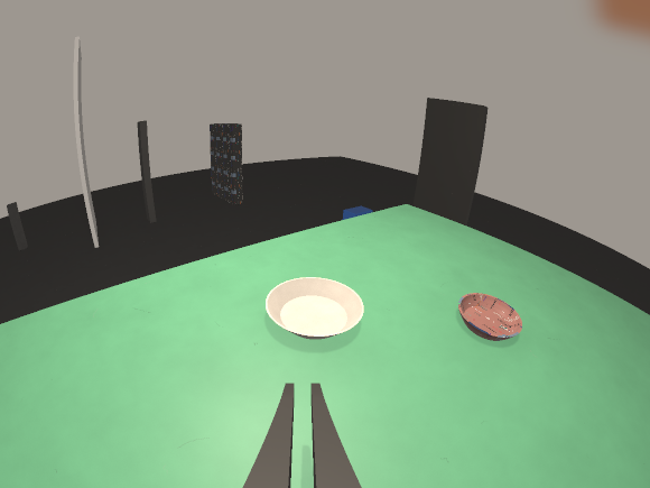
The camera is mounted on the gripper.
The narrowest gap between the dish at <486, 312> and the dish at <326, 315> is 11.0 cm.
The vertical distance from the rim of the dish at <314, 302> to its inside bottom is 1.5 cm.
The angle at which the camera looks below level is 25°.
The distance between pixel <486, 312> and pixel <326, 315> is 19.6 cm.
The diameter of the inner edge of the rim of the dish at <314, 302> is 9.2 cm.
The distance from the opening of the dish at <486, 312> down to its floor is 1.2 cm.
